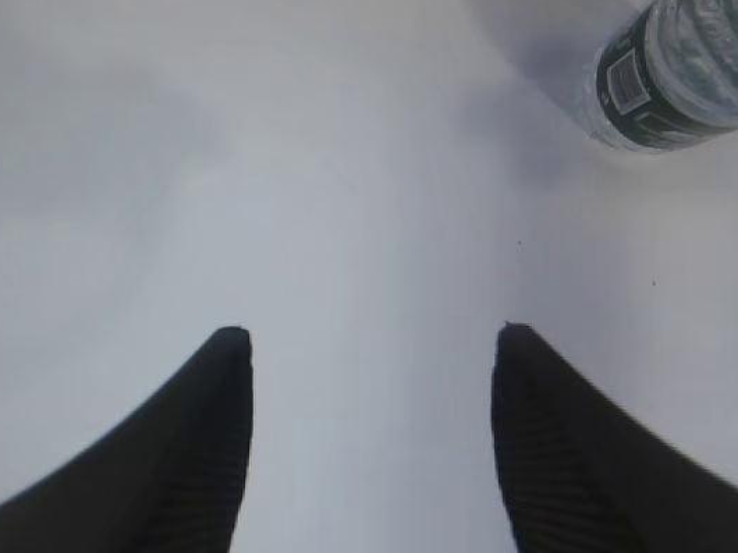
How far away along the pointing direction is the bottle from the gripper fingertips? (in cm) Format: JSON
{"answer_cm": 12.4}
Find the left/right offset of the bottle relative to the tips of the gripper. (in cm) Format: JSON Use signs: + is right.
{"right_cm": 11.0}
To aim the TCP right at the bottle, is that up or down in the image? Format: JSON
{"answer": "up"}
